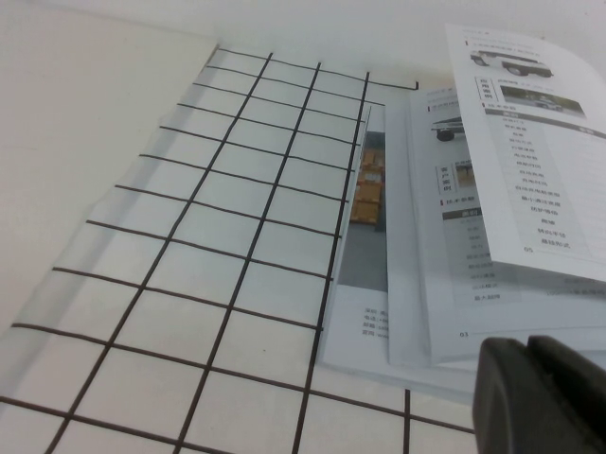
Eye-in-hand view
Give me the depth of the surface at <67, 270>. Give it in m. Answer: Approximately 0.28 m
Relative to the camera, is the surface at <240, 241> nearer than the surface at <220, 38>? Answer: Yep
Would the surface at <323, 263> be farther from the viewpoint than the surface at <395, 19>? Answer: Nope
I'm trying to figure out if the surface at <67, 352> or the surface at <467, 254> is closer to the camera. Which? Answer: The surface at <67, 352>
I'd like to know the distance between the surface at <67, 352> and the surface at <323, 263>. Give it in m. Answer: Approximately 0.13 m
